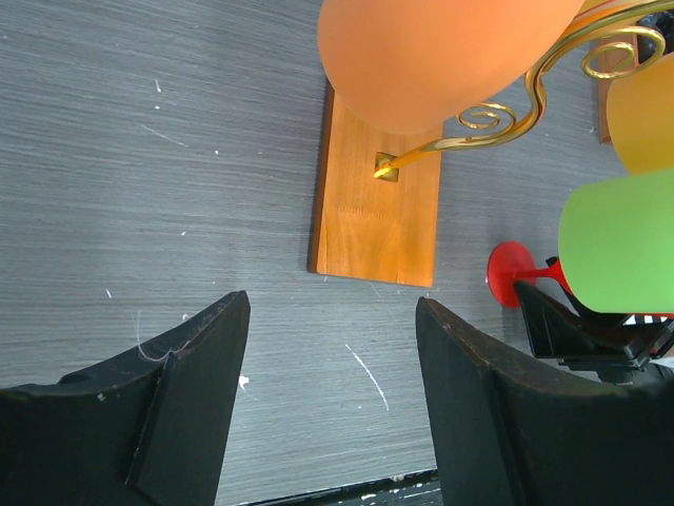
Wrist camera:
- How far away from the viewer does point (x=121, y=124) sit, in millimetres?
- 313 millimetres
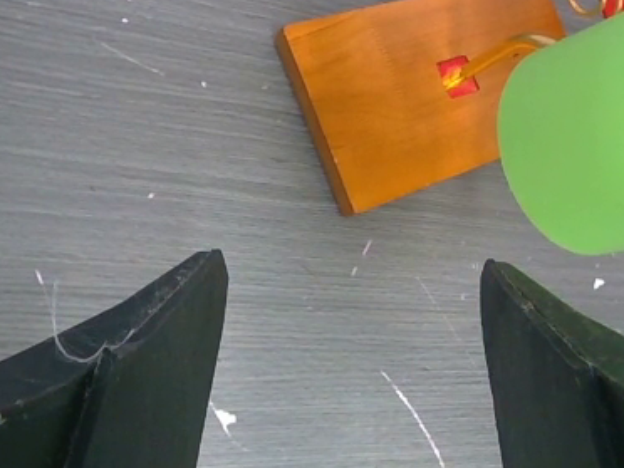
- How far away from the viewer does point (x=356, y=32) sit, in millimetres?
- 401 millimetres
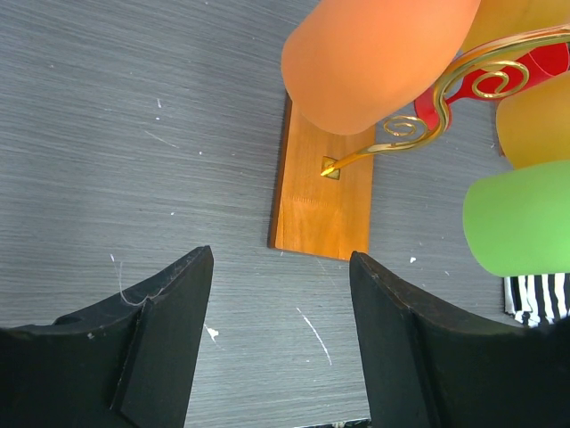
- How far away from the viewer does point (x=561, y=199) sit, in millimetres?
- 218 millimetres
